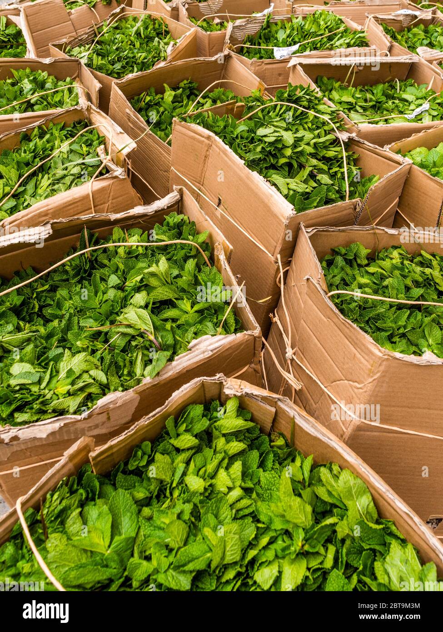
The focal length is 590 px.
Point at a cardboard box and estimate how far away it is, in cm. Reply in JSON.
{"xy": [269, 209], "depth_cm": 121.2}
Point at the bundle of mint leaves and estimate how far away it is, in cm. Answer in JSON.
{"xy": [292, 147], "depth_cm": 133.5}
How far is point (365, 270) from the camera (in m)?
1.224
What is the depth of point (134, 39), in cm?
182.1
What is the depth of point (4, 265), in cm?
119.1
